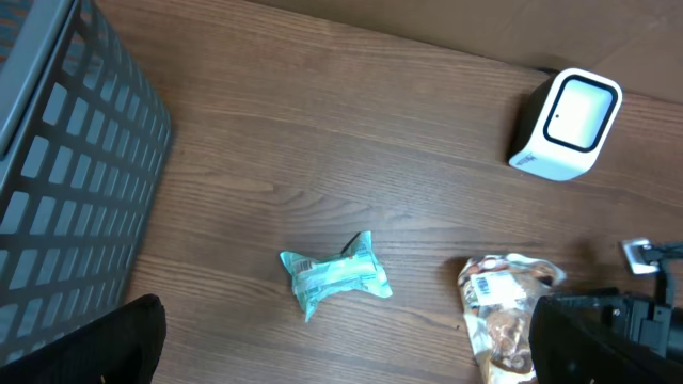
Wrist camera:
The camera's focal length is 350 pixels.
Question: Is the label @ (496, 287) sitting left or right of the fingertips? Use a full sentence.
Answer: In this image, the label @ (496, 287) sits on the gripper's right.

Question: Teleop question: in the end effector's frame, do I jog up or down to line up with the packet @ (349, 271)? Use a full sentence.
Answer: In the tool frame, pointing straight at the packet @ (349, 271) requires the gripper to move down.

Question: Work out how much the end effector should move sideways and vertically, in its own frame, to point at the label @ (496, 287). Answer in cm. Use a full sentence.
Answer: To center the label @ (496, 287) on the tool axis, the gripper moves 18.9 centimetres to the right and 22.0 centimetres down.

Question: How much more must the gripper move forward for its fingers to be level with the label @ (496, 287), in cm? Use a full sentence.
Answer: In the pointing direction, the distance still to close between the jaws and the label @ (496, 287) is 26.2 centimetres.

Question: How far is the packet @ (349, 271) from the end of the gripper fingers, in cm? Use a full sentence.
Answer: Measured from the fingertips, the packet @ (349, 271) is 31.6 centimetres away.

